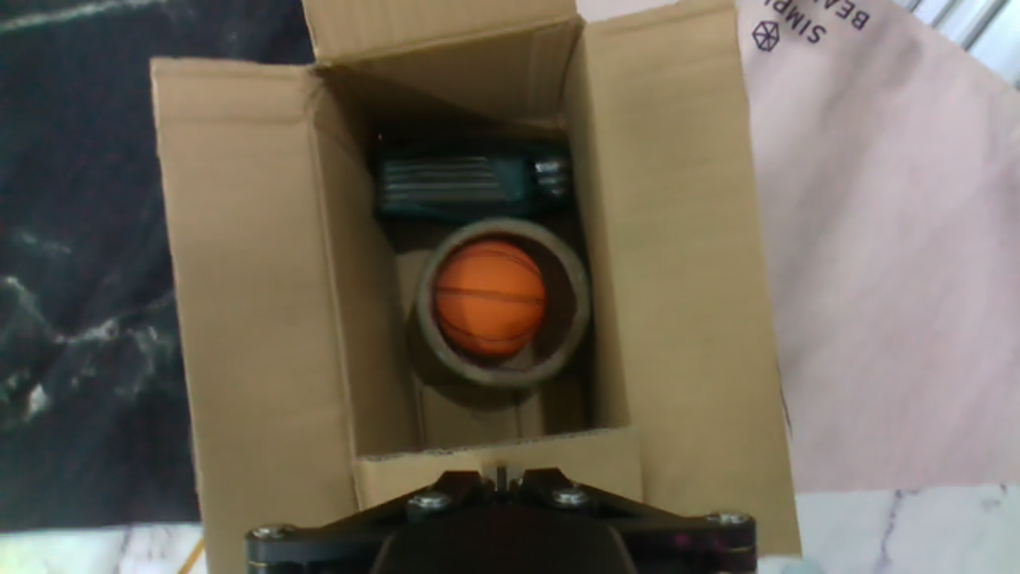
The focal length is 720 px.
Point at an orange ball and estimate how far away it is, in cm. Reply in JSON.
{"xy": [490, 287], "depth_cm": 36.0}
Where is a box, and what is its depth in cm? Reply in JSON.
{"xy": [316, 420], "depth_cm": 27.0}
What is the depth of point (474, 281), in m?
0.361
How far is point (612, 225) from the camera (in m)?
0.277
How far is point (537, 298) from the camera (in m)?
0.369
